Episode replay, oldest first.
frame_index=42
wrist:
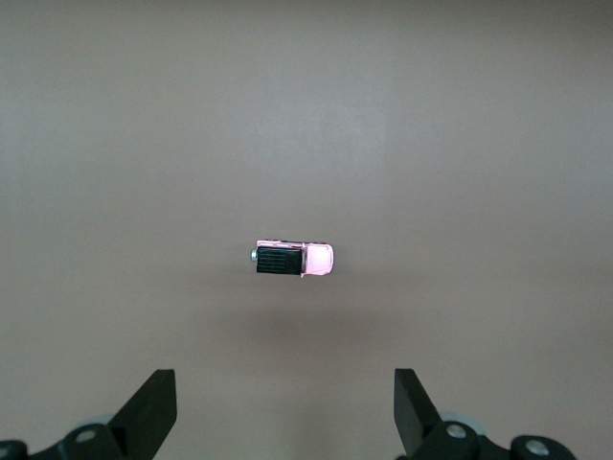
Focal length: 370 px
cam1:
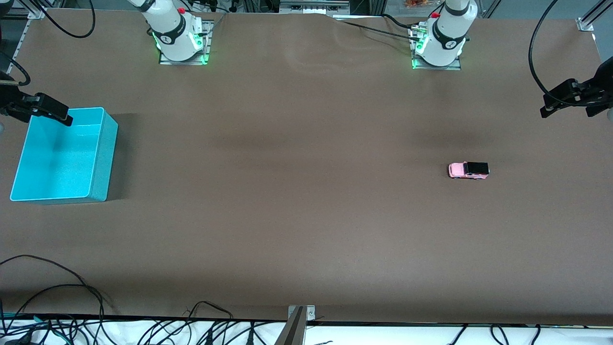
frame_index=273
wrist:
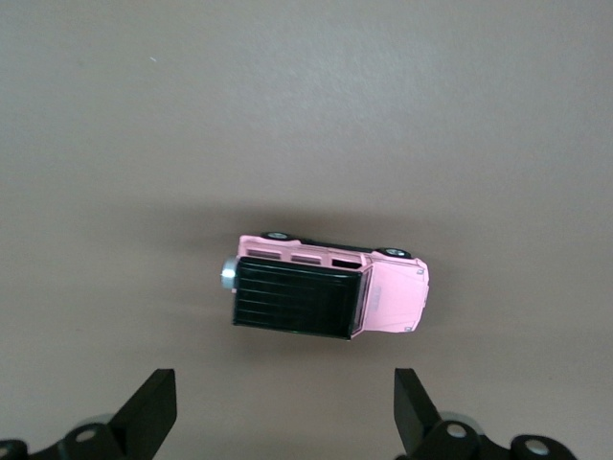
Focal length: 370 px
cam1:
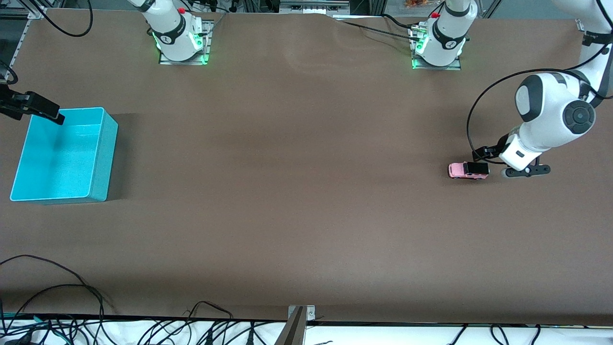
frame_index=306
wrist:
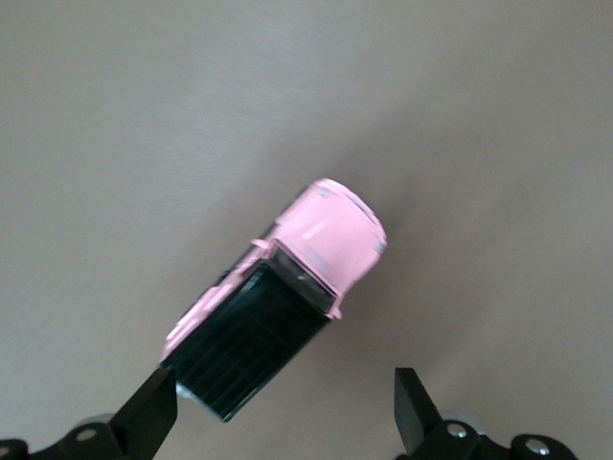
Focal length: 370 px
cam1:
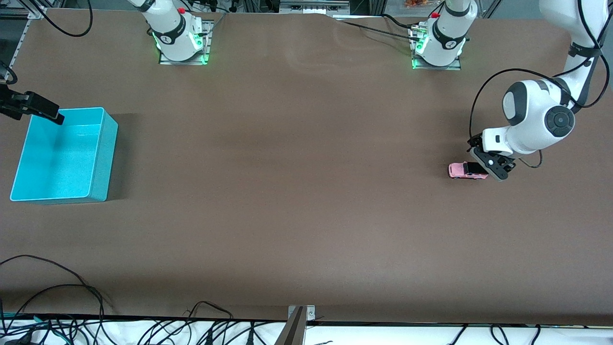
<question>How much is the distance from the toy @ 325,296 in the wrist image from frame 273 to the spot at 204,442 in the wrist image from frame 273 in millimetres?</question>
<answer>The toy @ 325,296 in the wrist image from frame 273 and the spot at 204,442 in the wrist image from frame 273 sit about 176 millimetres from each other.</answer>
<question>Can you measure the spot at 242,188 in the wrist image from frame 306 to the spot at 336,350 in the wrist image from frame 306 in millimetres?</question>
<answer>The actual distance between the spot at 242,188 in the wrist image from frame 306 and the spot at 336,350 in the wrist image from frame 306 is close to 111 millimetres.</answer>
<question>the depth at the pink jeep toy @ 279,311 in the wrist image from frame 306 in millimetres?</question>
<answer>The camera is separated from the pink jeep toy @ 279,311 in the wrist image from frame 306 by 168 millimetres.</answer>
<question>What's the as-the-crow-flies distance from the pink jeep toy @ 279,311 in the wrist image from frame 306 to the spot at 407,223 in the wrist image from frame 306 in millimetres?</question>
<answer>The straight-line distance between the pink jeep toy @ 279,311 in the wrist image from frame 306 and the spot at 407,223 in the wrist image from frame 306 is 94 millimetres.</answer>
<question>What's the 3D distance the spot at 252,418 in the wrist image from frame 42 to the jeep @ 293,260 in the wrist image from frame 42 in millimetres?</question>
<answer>A straight line from the spot at 252,418 in the wrist image from frame 42 to the jeep @ 293,260 in the wrist image from frame 42 would be 313 millimetres long.</answer>
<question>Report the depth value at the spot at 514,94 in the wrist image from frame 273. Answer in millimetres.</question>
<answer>The spot at 514,94 in the wrist image from frame 273 appears at a camera distance of 232 millimetres.</answer>
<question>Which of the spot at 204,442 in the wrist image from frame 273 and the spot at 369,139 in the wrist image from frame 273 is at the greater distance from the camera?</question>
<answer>Of the pair the spot at 204,442 in the wrist image from frame 273 and the spot at 369,139 in the wrist image from frame 273, the one farther out is the spot at 204,442 in the wrist image from frame 273.</answer>
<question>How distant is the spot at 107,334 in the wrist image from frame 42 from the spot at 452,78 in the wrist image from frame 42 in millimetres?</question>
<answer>Between the spot at 452,78 in the wrist image from frame 42 and the spot at 107,334 in the wrist image from frame 42, the distance is 729 millimetres.</answer>
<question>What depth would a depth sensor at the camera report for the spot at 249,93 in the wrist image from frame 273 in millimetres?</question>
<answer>The camera sees the spot at 249,93 in the wrist image from frame 273 at a depth of 234 millimetres.</answer>
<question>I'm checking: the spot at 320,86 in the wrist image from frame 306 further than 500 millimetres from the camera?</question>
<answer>no</answer>
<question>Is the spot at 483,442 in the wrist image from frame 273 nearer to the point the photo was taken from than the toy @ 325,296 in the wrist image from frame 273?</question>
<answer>yes</answer>
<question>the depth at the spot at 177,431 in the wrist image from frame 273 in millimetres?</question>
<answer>From the lens, the spot at 177,431 in the wrist image from frame 273 is about 288 millimetres away.</answer>
